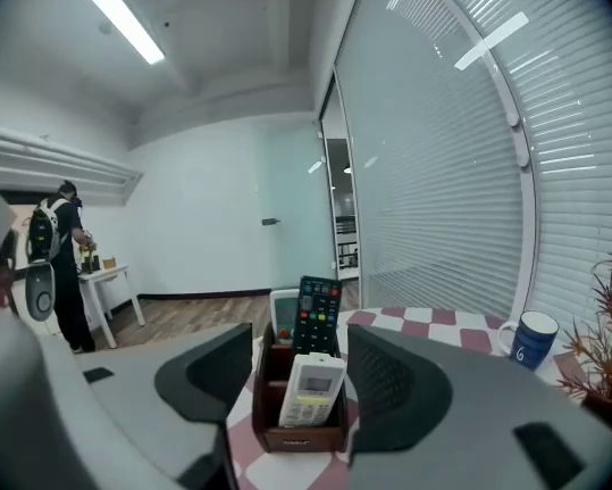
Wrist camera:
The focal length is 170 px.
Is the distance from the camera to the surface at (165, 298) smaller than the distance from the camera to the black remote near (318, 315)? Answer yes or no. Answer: no
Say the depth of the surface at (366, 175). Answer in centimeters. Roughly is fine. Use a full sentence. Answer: Looking through the camera, the surface at (366, 175) is about 107cm away.
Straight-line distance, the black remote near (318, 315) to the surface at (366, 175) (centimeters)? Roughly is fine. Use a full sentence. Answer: The vector from the black remote near (318, 315) to the surface at (366, 175) has a length of 110cm.
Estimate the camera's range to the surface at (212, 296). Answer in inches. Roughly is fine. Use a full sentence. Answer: The camera sees the surface at (212, 296) at a depth of 89in.
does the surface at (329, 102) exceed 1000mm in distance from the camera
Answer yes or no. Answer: yes
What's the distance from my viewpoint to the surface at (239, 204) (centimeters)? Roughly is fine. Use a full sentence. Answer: The estimated depth of the surface at (239, 204) from the camera is 212cm.
